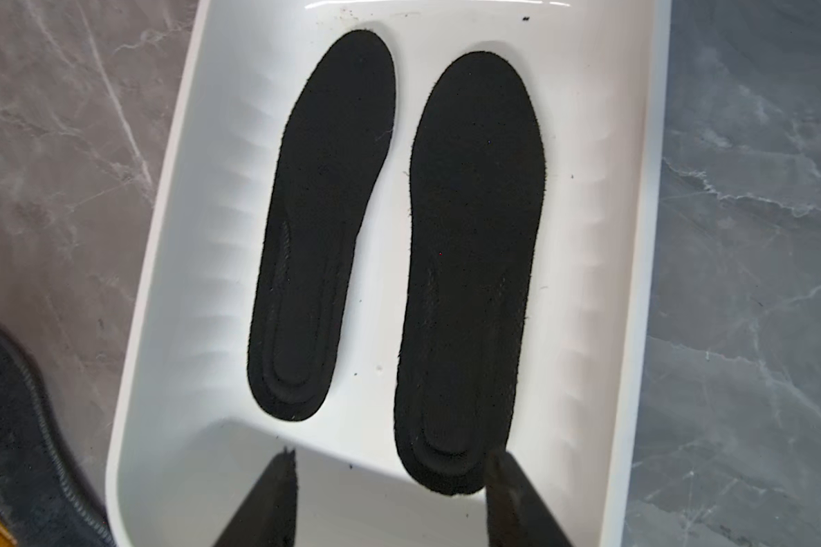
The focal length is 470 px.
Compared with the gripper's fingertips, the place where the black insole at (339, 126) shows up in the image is higher.
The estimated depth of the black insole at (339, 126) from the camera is 30.8 centimeters.
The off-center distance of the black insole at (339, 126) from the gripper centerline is 3.8 centimeters left.
